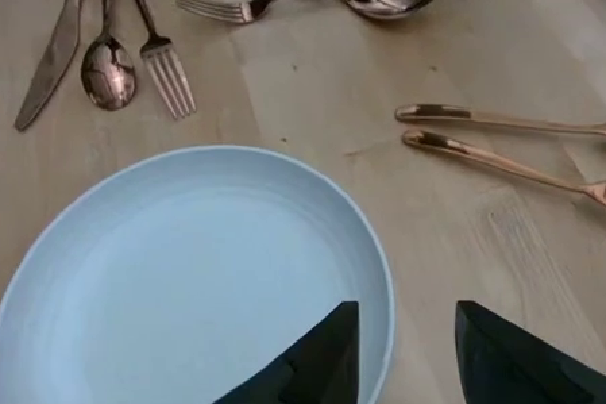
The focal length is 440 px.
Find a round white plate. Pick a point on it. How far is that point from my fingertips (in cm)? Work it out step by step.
Where the fingertips would meet: at (408, 314), depth ≈ 10.9 cm
Round white plate: at (178, 292), depth ≈ 24.2 cm
Ahead = object depth − fingertip depth = 24.2 − 10.9 = 13.3 cm
Right of the fingertips ≈ -11.5 cm
Down from the fingertips ≈ 1.0 cm
Straight-line distance = √(ahead² + right² + down²) = √(13.3² + (-11.5)² + 1.0²) = 17.6 cm
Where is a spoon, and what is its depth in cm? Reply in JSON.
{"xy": [541, 124], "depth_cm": 29.4}
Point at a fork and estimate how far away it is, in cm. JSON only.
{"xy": [541, 172], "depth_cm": 27.7}
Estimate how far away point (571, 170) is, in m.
0.28
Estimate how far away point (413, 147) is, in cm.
29.1
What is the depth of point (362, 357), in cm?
22.1
